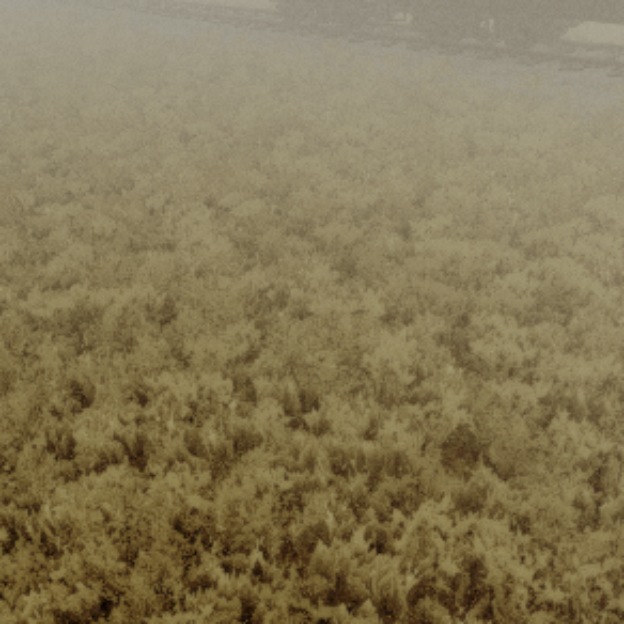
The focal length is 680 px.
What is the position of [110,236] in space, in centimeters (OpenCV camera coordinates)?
(-310, -116, 997)

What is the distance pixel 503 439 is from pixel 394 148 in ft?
29.5

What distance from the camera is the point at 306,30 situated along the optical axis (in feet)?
71.2

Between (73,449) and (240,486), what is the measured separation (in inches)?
66.3

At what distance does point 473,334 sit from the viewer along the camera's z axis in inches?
315

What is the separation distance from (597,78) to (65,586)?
50.5ft

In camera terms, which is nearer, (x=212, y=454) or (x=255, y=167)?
(x=212, y=454)

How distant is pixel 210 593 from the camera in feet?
16.1

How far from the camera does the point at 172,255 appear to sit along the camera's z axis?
368 inches

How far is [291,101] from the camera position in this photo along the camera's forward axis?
1632 cm

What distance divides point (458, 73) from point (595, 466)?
12919 mm

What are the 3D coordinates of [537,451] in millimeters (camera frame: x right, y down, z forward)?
(1934, 1254, 6718)

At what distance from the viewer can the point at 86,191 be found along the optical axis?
12042 millimetres

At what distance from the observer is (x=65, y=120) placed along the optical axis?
1485 cm

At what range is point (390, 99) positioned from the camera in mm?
16312

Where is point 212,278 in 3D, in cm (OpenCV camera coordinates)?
(-137, -44, 901)

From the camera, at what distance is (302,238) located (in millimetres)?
10328

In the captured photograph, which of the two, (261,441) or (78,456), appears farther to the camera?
(261,441)

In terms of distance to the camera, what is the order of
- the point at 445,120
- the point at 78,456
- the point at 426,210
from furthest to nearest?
the point at 445,120 > the point at 426,210 > the point at 78,456

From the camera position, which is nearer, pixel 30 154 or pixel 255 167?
pixel 255 167

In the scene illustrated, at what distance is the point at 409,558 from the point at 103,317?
165 inches

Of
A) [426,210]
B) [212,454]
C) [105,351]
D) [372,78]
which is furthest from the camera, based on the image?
[372,78]

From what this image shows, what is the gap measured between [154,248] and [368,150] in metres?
5.20
